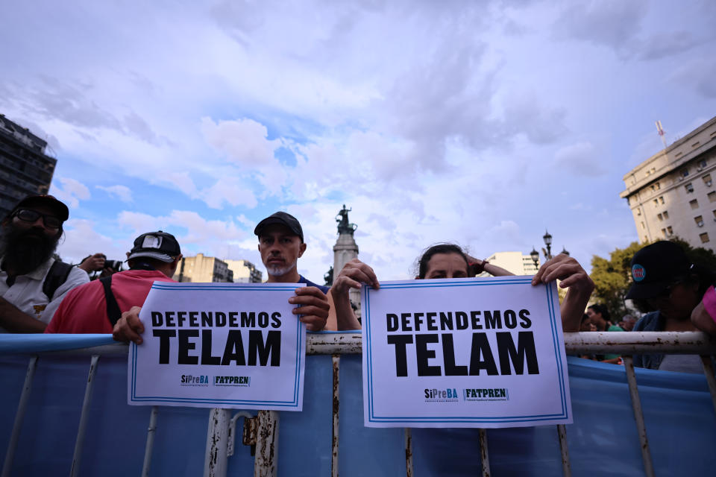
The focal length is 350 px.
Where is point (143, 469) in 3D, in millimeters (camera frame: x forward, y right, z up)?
(1527, -938, -1010)

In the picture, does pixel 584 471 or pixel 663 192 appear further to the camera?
pixel 663 192

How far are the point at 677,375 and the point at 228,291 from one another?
79.8 inches

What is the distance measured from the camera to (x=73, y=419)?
1.72 meters

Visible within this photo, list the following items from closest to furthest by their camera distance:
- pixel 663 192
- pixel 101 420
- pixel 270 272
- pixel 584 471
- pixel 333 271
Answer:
pixel 584 471
pixel 101 420
pixel 270 272
pixel 333 271
pixel 663 192

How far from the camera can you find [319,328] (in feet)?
5.35

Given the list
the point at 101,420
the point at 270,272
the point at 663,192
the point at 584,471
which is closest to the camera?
the point at 584,471

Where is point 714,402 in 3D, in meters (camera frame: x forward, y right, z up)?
(1.42, 1.45, -0.67)

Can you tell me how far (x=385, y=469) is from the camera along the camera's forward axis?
4.86 feet

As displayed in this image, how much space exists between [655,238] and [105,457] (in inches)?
2231

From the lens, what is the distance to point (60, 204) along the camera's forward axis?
3.01m

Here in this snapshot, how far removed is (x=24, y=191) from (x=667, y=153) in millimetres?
87456

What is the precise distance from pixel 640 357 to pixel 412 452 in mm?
1735

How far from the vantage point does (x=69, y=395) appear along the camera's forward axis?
5.70ft

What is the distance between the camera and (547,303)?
1524mm

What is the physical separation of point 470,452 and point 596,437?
1.73ft

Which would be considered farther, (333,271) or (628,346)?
(333,271)

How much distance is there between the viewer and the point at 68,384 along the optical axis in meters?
1.75

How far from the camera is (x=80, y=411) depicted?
5.67ft

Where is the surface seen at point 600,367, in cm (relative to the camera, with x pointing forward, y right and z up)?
(152, 105, -56)

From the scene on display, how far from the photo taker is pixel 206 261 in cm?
6969

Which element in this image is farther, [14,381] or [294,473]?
[14,381]

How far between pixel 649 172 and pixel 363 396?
60.5 metres
